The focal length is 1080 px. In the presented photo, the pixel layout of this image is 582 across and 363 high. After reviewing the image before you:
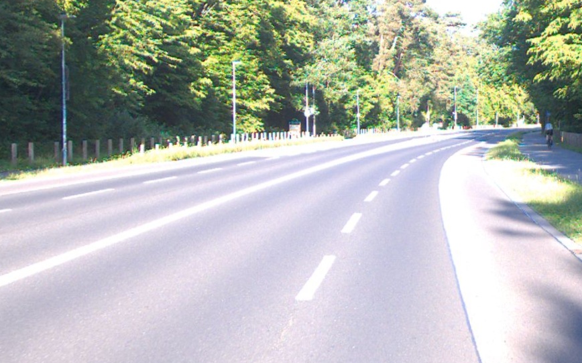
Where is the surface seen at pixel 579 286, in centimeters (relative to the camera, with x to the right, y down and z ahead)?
(282, 99, 1042)

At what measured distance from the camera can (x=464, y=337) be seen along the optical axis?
7.88 m

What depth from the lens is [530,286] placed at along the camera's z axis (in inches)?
412

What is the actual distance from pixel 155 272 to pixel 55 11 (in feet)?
99.2

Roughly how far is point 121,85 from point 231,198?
26286mm

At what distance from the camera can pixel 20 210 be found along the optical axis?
19.6m

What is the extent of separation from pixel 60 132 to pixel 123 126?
39.4ft

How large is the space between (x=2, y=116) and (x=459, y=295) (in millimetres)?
33309

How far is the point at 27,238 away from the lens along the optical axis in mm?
14950

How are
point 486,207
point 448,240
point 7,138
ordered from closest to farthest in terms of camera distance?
1. point 448,240
2. point 486,207
3. point 7,138

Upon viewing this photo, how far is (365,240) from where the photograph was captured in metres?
14.7

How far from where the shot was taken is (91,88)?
4666 cm

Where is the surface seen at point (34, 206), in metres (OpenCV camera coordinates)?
(-4.65, 0.43, 20.77)

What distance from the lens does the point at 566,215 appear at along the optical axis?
708 inches

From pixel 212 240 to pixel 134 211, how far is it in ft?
16.5

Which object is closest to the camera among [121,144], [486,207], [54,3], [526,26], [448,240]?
[448,240]

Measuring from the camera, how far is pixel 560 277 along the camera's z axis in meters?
11.0

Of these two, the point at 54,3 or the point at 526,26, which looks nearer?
the point at 54,3

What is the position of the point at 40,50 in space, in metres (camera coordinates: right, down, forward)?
(-8.42, -4.27, 38.09)

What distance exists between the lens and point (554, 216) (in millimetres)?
18171

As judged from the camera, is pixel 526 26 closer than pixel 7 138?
No

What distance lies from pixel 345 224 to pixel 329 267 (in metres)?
4.89
